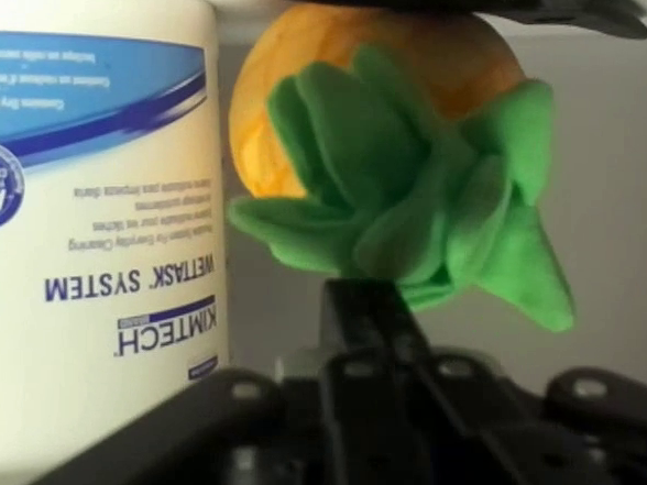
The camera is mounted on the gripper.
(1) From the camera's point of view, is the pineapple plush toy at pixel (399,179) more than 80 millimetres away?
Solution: Yep
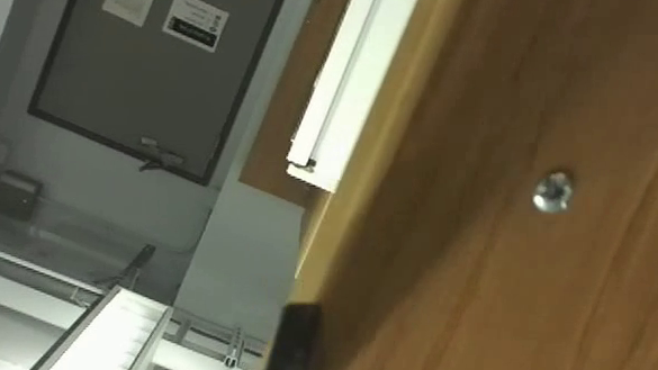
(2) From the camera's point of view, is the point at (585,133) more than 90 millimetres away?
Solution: Yep
